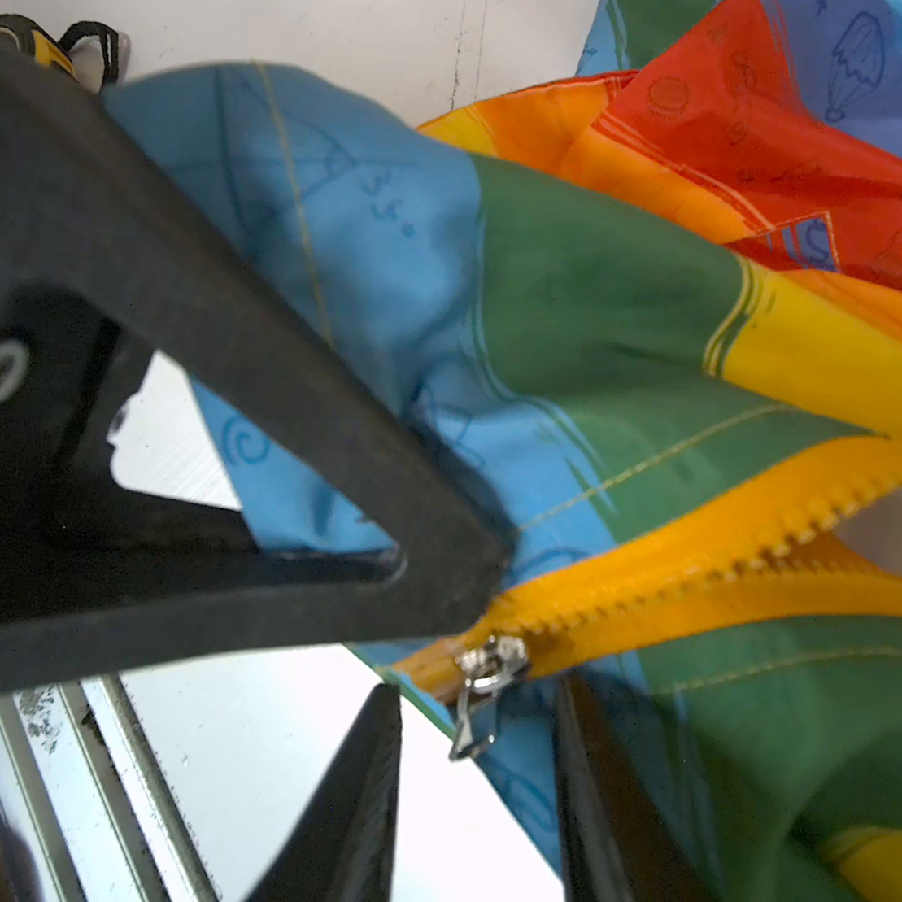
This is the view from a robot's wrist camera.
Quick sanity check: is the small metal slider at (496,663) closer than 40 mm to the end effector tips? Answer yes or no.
Yes
